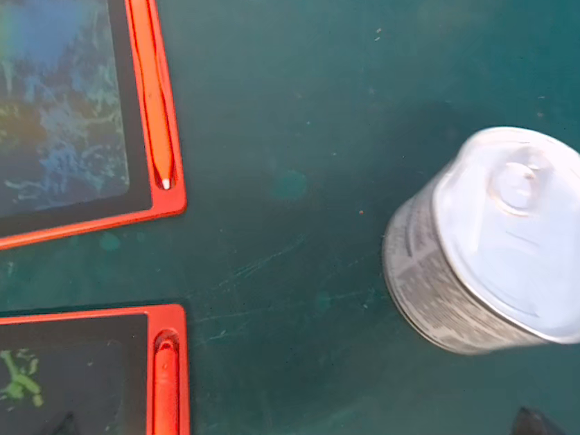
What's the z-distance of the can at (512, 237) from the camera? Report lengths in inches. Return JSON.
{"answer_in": 6.9}

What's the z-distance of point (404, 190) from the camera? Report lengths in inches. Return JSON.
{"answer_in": 9.6}

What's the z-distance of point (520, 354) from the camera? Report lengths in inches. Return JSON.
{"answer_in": 8.9}

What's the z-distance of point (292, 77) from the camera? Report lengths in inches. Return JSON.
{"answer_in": 10.1}

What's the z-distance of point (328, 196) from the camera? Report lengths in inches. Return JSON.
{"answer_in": 9.3}

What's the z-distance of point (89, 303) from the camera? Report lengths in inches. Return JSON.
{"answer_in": 7.9}

